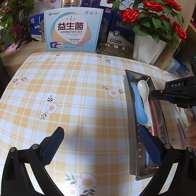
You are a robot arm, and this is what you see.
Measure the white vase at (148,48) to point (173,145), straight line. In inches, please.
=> ~15.5 in
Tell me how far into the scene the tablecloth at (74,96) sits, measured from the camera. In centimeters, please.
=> ~22.9 cm
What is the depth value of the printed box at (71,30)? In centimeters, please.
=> ~33.3 cm
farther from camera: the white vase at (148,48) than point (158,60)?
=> no
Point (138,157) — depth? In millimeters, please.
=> ~128 mm
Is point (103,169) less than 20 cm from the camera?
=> yes
